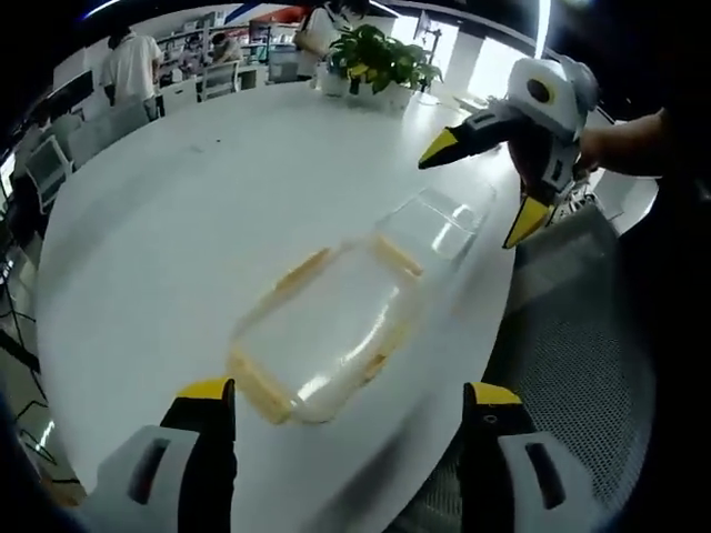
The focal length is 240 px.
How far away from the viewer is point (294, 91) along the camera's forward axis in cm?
75.0

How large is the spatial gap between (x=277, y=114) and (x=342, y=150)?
29.5 centimetres

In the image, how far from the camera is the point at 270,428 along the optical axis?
0.143 m

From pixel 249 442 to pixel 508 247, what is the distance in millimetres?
248

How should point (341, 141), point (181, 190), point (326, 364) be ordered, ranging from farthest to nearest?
point (341, 141) > point (181, 190) > point (326, 364)

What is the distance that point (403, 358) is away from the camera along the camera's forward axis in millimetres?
195

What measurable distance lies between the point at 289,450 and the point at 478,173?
2.070ft

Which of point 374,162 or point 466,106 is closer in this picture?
point 374,162

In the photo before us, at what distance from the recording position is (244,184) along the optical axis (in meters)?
0.301

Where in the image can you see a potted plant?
[371,67]

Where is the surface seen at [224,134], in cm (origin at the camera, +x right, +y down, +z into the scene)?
(-29.1, -32.1, 41.0)

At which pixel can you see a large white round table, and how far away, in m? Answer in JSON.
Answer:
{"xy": [166, 222], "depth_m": 0.238}

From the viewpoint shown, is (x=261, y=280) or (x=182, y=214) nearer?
(x=261, y=280)

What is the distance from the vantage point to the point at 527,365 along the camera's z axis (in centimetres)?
19.2

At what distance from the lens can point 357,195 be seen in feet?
1.055

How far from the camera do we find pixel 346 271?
239mm

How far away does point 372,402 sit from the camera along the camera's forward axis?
168mm

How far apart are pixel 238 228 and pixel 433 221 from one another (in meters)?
0.261

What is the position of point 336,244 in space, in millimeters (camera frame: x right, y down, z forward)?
(-18, -33, 259)
